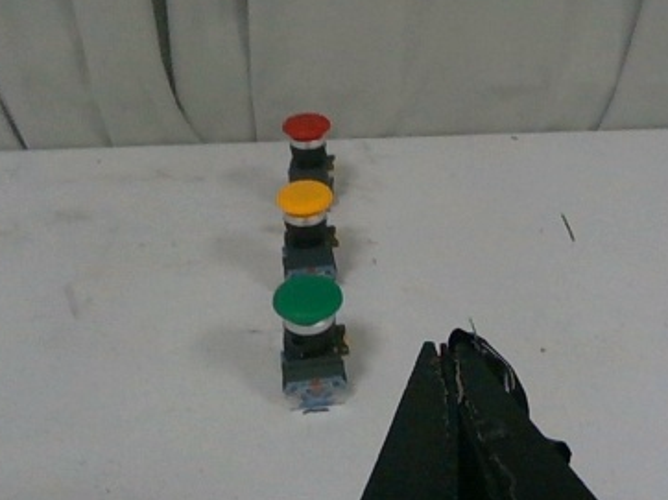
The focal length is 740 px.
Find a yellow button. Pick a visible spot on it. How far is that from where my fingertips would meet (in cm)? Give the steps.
Where the fingertips would meet: at (415, 356), depth ≈ 10.0 cm
Yellow button: at (305, 213), depth ≈ 48.4 cm
Forward = object depth - fingertip depth = 48.4 - 10.0 = 38.4 cm
Right of the fingertips ≈ -4.2 cm
Down from the fingertips ≈ -0.8 cm
Total distance = √(forward² + right² + down²) = √(38.4² + (-4.2)² + (-0.8)²) = 38.6 cm
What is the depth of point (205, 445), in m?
0.42
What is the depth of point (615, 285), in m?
0.53
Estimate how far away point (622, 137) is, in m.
0.72
